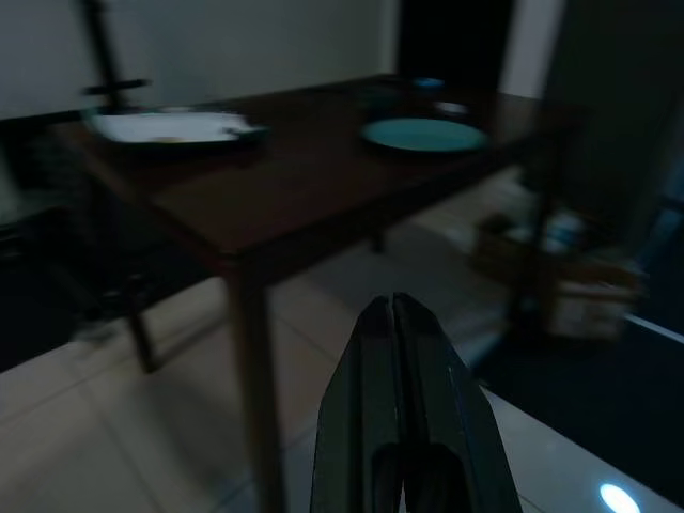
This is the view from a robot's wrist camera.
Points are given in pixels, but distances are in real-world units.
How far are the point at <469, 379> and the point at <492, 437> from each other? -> 1.1 centimeters
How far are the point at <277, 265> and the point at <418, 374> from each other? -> 42.0 centimeters
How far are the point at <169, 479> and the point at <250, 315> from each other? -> 65.3 centimeters
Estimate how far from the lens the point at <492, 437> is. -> 7.1 centimeters
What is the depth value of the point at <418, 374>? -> 7.6 centimeters
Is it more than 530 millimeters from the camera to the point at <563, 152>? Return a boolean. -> true
